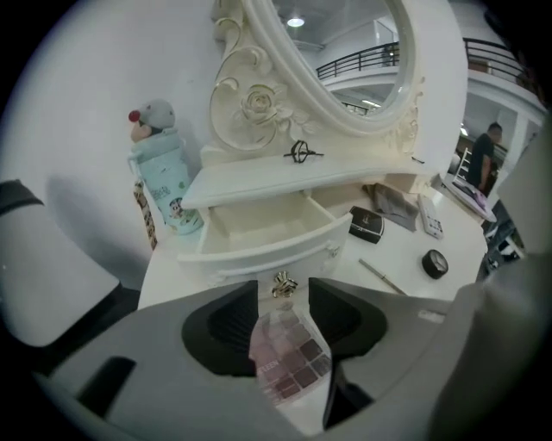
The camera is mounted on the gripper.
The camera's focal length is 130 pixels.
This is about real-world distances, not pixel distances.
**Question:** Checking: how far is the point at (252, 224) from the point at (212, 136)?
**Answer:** roughly 17.4 cm

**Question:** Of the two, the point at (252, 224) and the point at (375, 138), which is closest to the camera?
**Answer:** the point at (252, 224)

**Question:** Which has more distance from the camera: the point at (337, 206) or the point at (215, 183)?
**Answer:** the point at (337, 206)

